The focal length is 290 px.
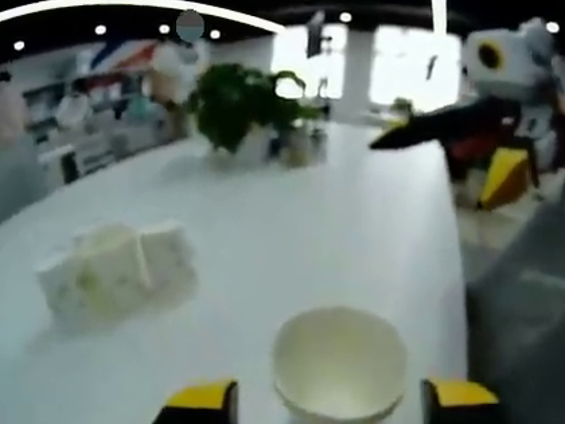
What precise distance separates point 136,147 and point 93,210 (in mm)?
2334

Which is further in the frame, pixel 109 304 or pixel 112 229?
pixel 112 229

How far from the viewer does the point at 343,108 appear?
17.207ft

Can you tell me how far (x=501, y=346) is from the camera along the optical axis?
196 mm

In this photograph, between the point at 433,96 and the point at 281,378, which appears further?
the point at 433,96

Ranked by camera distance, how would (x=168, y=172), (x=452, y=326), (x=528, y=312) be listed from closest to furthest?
(x=528, y=312) → (x=452, y=326) → (x=168, y=172)

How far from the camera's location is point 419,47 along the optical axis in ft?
13.885

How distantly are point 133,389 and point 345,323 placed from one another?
19.8 cm

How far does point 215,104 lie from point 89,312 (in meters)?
0.598

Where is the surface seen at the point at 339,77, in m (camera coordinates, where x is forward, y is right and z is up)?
(5.090, 1.003, 2.656)

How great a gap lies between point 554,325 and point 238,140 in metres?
0.767

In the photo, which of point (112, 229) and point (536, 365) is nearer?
point (536, 365)

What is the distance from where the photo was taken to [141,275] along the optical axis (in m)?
0.288

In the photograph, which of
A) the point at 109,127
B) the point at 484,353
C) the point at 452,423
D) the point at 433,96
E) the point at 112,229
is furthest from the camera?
the point at 433,96

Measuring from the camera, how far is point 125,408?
17.4cm

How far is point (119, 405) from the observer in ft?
0.575

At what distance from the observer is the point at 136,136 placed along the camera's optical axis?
259.7cm

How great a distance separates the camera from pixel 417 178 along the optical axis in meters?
0.758

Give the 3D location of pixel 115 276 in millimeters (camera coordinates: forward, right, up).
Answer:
(260, -179, -58)

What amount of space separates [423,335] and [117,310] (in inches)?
13.13

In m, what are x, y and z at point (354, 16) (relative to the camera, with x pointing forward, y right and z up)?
(4.490, 1.173, 3.841)

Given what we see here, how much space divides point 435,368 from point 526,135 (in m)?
0.214

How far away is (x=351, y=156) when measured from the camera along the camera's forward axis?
3.137 ft
